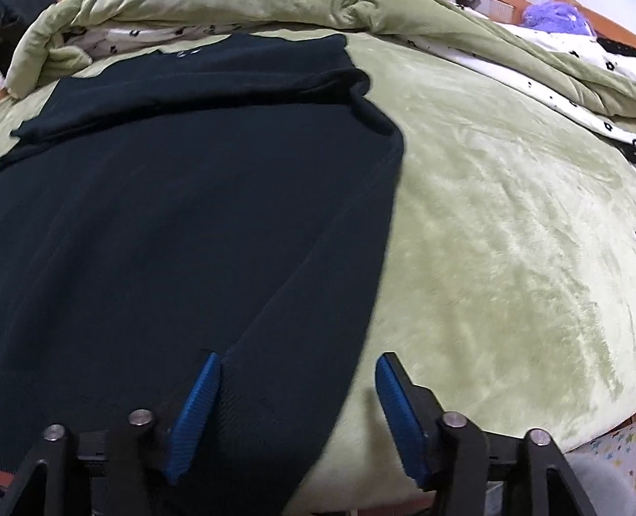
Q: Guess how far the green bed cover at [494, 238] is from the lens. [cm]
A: 20.6 centimetres.
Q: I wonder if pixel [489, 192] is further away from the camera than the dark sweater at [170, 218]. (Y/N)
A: Y.
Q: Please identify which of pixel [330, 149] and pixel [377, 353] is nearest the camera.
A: Pixel [377, 353].
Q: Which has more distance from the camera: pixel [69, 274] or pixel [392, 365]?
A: Pixel [69, 274].
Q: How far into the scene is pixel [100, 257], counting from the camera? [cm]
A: 17.2 centimetres.
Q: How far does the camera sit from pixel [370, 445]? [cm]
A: 12.9 centimetres.
